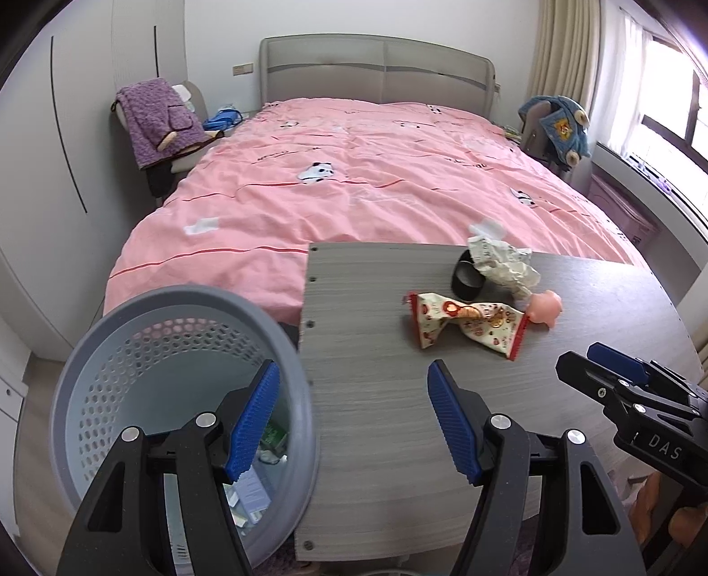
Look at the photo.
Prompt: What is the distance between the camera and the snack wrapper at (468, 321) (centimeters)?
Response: 23.1 centimeters

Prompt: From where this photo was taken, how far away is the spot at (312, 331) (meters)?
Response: 0.238 meters

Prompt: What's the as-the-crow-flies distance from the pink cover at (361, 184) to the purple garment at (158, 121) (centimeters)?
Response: 109.1 centimeters

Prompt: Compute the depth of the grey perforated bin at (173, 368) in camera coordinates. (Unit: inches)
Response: 10.8 inches

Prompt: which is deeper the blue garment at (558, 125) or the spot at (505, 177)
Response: the blue garment at (558, 125)

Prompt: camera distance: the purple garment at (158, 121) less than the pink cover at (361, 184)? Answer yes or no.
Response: no

